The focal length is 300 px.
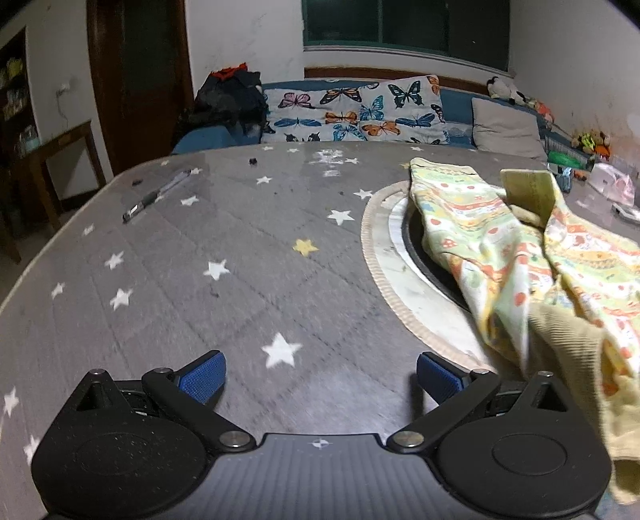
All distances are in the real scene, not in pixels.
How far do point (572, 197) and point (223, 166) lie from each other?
2.039ft

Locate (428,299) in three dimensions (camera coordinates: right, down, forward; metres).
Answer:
(0.079, 0.013, 0.214)

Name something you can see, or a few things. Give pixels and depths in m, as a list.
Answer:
- butterfly-print cushions (355, 109): 1.588 m
- grey star-printed table (248, 280): 0.236 m

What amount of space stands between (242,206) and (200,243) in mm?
80

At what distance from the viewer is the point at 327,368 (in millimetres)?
174

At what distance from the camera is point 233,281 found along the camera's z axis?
23.6 cm

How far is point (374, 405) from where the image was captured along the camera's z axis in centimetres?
15.5

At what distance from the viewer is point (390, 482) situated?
0.155 ft

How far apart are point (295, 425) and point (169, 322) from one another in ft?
0.410

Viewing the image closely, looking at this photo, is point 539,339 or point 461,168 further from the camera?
point 461,168

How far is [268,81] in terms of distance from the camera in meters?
1.661

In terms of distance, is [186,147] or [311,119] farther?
[311,119]

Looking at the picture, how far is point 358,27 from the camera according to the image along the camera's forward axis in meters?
1.886

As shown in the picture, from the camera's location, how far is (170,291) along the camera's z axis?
23.0cm

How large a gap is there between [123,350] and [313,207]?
0.240 m

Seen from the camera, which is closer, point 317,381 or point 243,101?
point 317,381

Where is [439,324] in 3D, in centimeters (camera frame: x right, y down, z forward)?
(8.1, 2.9, 19.6)

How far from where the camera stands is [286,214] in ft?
1.034
